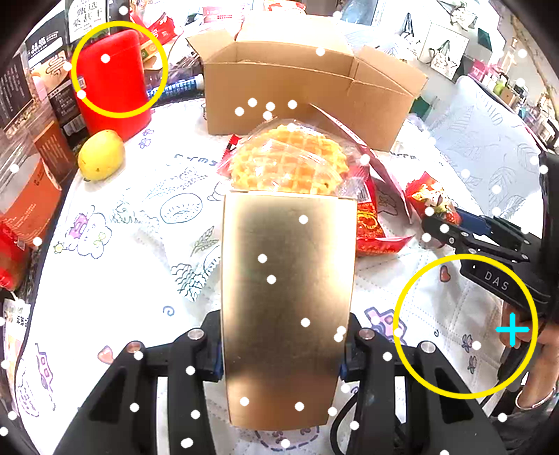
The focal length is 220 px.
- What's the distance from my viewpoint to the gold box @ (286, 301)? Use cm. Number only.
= 7.1
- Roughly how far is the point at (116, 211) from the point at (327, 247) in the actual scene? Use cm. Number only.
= 13.5
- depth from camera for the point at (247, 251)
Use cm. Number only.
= 7.4
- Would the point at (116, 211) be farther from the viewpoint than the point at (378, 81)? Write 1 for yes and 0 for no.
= 0
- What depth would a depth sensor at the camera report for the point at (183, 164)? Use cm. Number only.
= 14.2
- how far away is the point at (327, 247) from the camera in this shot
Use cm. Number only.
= 7.6
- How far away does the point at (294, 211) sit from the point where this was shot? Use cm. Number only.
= 7.7
